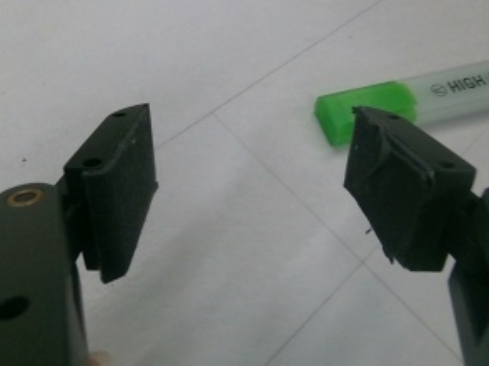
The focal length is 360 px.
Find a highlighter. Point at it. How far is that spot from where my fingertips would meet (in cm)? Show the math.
Where the fingertips would meet: at (244, 150), depth ≈ 10.8 cm
Highlighter: at (449, 87), depth ≈ 16.8 cm
Ahead = object depth − fingertip depth = 16.8 − 10.8 = 6.0 cm
Right of the fingertips ≈ 9.9 cm
Down from the fingertips ≈ -3.2 cm
Total distance = √(ahead² + right² + down²) = √(6.0² + 9.9² + (-3.2)²) = 12.0 cm
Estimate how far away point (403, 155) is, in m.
0.086
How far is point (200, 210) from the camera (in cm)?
14.9
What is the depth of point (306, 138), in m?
0.168
